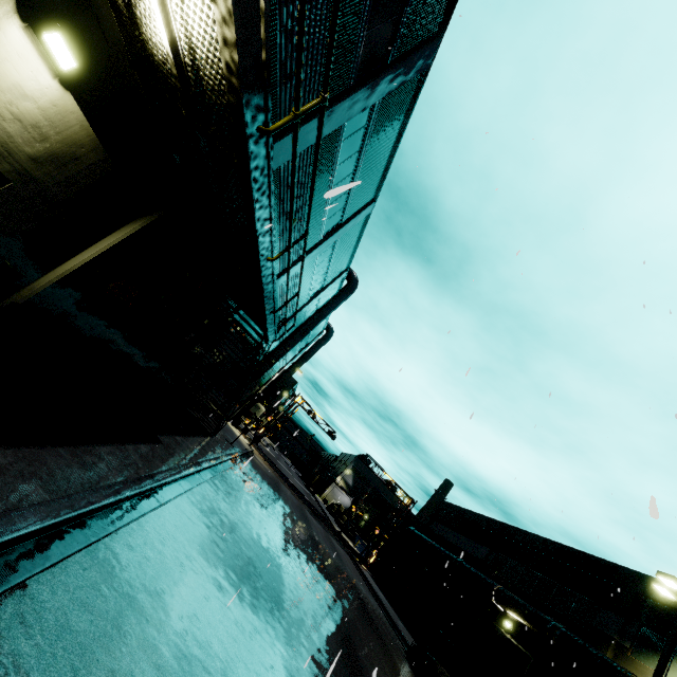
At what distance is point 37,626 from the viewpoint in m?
3.43

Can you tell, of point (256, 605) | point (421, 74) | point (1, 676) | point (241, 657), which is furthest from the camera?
point (421, 74)

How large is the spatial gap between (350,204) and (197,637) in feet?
53.9

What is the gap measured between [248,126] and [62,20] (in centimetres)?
305

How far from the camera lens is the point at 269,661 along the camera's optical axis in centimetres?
653

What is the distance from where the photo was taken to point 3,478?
4184 millimetres

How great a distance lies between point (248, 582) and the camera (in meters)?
8.66

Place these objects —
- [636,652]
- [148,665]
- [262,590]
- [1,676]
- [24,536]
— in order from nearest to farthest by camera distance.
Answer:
1. [1,676]
2. [24,536]
3. [148,665]
4. [262,590]
5. [636,652]

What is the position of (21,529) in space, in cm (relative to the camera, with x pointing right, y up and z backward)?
(-354, -213, -378)

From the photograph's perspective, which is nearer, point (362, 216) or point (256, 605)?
point (256, 605)

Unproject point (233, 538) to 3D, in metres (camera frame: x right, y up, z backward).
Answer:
(-3.20, -6.09, -10.28)

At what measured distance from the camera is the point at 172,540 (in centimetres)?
715

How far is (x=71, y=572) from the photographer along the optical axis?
4309 mm

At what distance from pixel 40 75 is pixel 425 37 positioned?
36.3 feet

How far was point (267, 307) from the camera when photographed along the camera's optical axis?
9102 millimetres

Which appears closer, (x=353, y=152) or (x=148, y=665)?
(x=148, y=665)

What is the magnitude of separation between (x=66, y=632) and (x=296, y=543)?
16197 millimetres

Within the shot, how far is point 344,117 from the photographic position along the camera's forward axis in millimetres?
10352

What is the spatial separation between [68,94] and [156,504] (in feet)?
25.5

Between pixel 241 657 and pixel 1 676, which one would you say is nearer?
pixel 1 676

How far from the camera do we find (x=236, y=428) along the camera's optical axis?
1576 inches

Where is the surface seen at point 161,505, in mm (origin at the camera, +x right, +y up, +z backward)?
(-4116, -3870, -7863)

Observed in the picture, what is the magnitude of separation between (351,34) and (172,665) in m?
12.6
